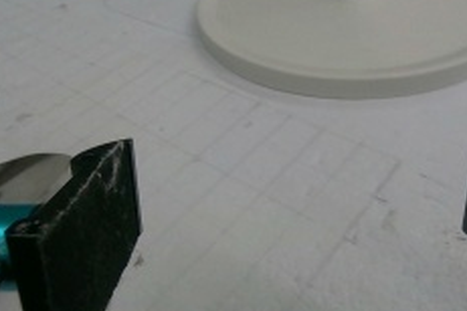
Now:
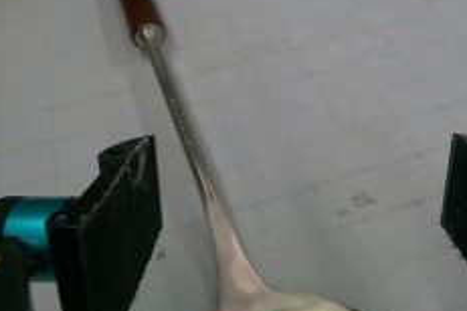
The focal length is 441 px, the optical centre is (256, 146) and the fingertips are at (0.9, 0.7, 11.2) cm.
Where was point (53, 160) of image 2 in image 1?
out of view
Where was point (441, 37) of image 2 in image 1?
[74, 24]
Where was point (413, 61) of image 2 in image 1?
[55, 42]
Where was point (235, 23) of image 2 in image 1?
out of view
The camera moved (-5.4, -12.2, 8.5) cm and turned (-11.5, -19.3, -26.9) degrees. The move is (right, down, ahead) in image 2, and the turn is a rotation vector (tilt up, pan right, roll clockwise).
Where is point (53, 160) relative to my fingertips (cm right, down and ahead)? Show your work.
Match in image 1: out of view, so can't triangulate
Estimated depth ≈ 18.4 cm
Right of the camera = (x − centre x) × depth / focal length = (53 − 256) × 18.4 / 441 = -8.5 cm
Down from the camera = (y − centre y) × depth / focal length = (160 − 146) × 18.4 / 441 = 0.6 cm
Offset = (right, down, depth) − fingertips = (-8.5, 0.6, 18.4) − (0.9, 0.7, 11.2) = (-9.4, -0.1, 7.2) cm
Between the fingers? no
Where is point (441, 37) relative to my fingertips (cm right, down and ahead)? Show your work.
Match in image 1: (74, 24)
Lens distortion: small
Corrected for the turn = (74, 24) rotated by (11.5, 19.3, 26.9) degrees = (315, -105)
Shift in y = -105 − 37 = -142 px
Pixels from centre = -105 − 146 = -251 px
Depth = (focal length × move down − pixels from centre × move ahead) / shift = (441 × (-12.2) − (-251) × 8.5) / (-142) = (-5380.2 − (-2133.5)) / (-142) = -3246.7 / (-142) = 22.9 cm
Right of the camera = (x − centre x) × depth / focal length = (441 − 256) × 22.9 / 441 = 9.6 cm
Down from the camera = (y − centre y) × depth / focal length = (37 − 146) × 22.9 / 441 = -5.7 cm
Offset = (right, down, depth) − fingertips = (9.6, -5.7, 22.9) − (0.9, 0.7, 11.2) = (8.7, -6.4, 11.7) cm
Between the fingers? no
